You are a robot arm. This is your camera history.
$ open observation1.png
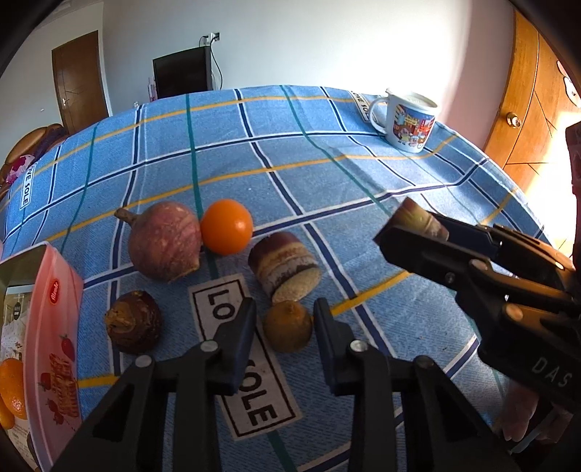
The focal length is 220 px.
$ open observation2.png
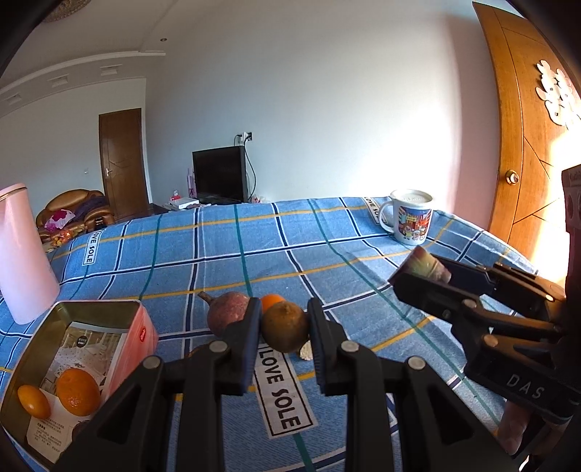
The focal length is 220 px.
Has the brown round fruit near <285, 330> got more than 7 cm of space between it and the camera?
yes
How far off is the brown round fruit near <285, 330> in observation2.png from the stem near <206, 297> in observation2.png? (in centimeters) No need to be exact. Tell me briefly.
About 13 cm, straight-line.
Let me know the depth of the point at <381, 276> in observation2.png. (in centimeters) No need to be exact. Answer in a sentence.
The depth is 29 cm.
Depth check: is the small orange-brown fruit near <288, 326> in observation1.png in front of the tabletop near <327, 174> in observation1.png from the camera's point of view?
yes
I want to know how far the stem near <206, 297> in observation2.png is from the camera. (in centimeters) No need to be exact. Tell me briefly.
Approximately 20 cm.
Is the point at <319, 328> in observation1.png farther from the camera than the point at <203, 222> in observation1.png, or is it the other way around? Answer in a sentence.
The point at <203, 222> in observation1.png lies farther out.
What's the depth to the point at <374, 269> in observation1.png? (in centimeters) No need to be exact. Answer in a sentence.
The camera is 15 cm from the point at <374, 269> in observation1.png.
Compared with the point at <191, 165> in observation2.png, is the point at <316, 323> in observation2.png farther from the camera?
no
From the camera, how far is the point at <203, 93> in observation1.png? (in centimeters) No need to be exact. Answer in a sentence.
It's 26 cm away.
